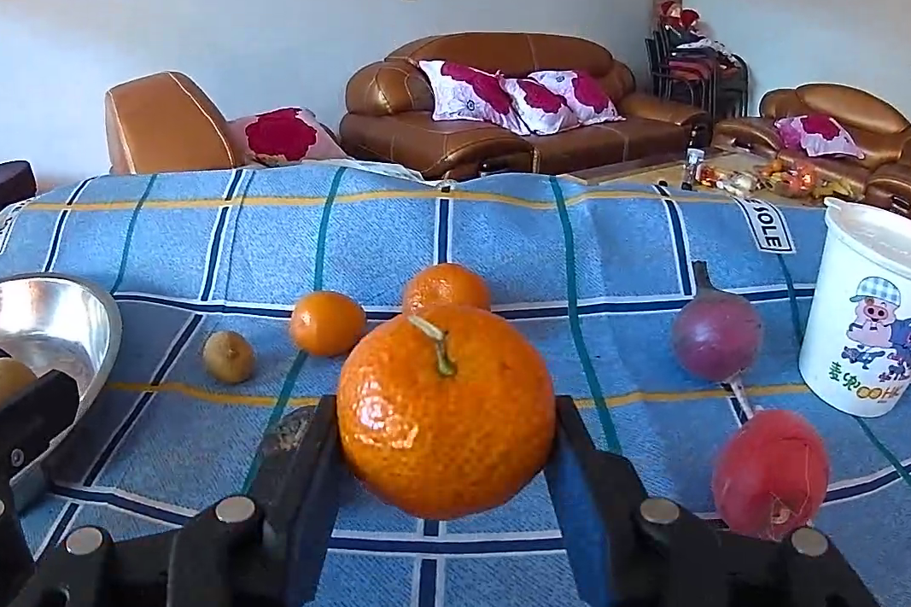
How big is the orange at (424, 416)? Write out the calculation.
Physical size ≈ 4.2 cm
Edge pixels: (341, 438), (552, 385)
Size in the image = √((552 - 341)² + (438 - 385)²) = 218 px
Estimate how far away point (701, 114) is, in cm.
306.0
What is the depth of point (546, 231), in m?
0.324
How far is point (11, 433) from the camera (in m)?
0.099
